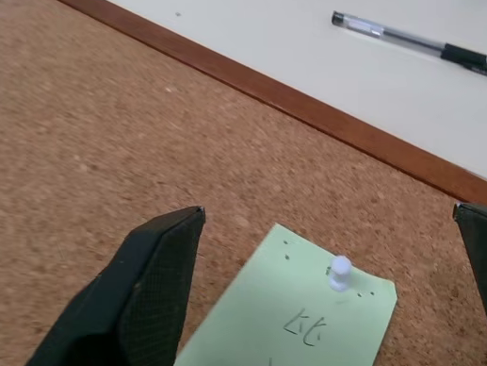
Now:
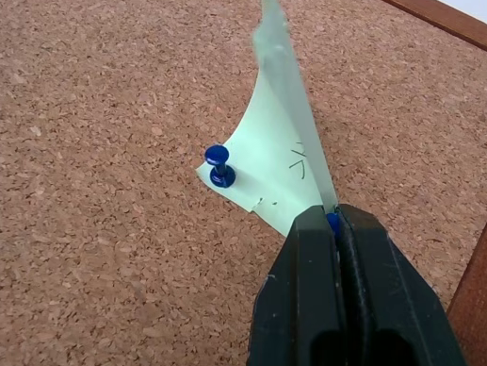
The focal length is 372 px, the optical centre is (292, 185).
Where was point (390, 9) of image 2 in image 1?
[351, 153]
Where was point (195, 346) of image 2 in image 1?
out of view
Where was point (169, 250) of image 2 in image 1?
out of view
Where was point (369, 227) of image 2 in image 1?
on the gripper
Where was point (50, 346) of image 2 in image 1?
out of view
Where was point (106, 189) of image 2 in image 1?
out of view
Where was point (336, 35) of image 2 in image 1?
[295, 196]
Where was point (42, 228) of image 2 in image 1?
out of view
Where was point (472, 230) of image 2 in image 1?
out of view
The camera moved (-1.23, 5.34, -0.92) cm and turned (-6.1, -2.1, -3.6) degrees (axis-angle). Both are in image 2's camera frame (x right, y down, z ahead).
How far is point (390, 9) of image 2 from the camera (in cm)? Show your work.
Same point in image 1: (351, 153)
Lens distortion: small
With the camera's turn undone = (351, 153) rotated by (6.1, 2.1, 3.6) degrees = (369, 117)
Shift in y = 117 − 9 = 108 px
Pixels from centre = 117 − 185 = -68 px
Depth = (focal length × move down − pixels from centre × move ahead) ÷ shift = (372 × 5.34 − (-68) × (-0.92)) ÷ 108 = (1986.48 − 62.56) ÷ 108 = 1923.92 ÷ 108 = 17.8 cm
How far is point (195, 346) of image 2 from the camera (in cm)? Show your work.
Same point in image 1: out of view, so can't triangulate
Estimated depth ≈ 8.7 cm
